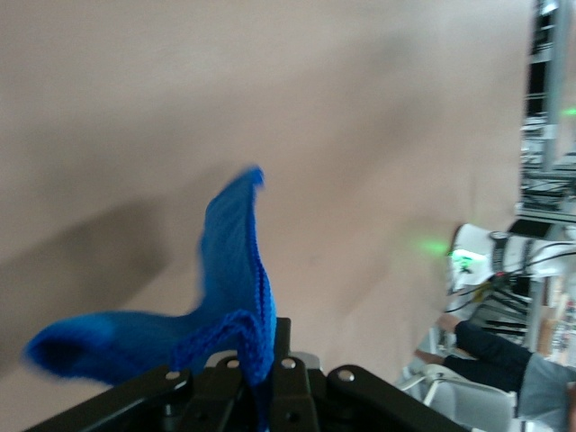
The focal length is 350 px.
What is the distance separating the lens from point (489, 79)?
111.2cm

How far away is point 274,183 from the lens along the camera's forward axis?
55.2 cm

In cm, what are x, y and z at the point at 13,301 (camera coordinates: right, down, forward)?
(-27.4, 8.0, 34.1)

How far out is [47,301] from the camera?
1.184 ft

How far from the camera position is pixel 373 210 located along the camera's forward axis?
0.757 m

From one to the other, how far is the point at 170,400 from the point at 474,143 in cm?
121.3

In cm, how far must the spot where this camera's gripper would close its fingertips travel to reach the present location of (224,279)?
5.0

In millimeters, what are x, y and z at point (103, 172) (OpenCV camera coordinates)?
(-206, -52, 380)

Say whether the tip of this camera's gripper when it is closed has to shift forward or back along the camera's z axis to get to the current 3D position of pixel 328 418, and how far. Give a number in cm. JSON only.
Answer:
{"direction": "back", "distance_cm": 5.5}

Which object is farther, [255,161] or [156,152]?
[255,161]

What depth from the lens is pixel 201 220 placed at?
47.2 cm

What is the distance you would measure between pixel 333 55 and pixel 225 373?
599 mm

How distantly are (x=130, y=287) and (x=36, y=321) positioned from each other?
96mm

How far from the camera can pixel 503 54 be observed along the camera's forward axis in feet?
3.834

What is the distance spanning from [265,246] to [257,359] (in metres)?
0.444

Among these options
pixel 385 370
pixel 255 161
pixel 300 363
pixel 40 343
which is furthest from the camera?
pixel 385 370

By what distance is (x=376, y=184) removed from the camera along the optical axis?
75.1cm

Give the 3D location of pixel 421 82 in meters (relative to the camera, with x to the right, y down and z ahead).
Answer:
(0.309, -0.325, 0.819)

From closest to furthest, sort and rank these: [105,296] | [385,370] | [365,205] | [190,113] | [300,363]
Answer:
[300,363], [105,296], [190,113], [365,205], [385,370]

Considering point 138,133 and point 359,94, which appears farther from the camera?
point 359,94

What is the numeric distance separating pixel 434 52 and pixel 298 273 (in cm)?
64.2

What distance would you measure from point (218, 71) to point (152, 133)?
0.408ft

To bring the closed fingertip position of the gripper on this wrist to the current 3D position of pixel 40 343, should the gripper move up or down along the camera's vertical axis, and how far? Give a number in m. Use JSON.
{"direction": "down", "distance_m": 0.023}

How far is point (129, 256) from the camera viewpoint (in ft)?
1.354

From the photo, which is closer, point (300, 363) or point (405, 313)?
point (300, 363)

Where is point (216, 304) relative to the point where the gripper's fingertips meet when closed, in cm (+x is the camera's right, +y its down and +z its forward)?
(-3.1, -1.5, 3.0)

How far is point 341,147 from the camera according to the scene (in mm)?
653
